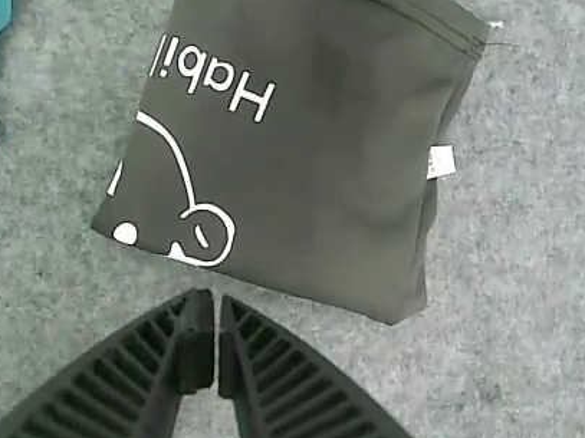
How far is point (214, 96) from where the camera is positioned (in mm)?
286

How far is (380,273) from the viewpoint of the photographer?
1.003 ft

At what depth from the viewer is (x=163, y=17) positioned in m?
0.30

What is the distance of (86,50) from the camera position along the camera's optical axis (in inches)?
11.22

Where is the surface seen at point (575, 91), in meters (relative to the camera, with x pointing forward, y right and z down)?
(0.370, 0.157, -0.071)

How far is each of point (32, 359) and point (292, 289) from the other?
119 millimetres

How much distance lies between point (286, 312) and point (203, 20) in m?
0.14

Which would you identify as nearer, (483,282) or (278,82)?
(278,82)

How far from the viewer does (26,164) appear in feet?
0.91

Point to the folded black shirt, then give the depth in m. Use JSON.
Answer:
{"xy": [301, 134], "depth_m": 0.301}

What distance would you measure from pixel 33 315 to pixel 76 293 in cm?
2.0

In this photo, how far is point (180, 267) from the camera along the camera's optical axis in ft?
0.98

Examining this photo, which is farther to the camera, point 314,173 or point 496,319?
point 496,319

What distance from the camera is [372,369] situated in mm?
332

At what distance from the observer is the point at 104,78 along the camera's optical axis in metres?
0.29

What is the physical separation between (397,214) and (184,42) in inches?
4.94

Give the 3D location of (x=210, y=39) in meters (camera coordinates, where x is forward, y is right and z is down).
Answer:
(0.279, -0.036, -0.078)

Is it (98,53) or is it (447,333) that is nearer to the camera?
(98,53)
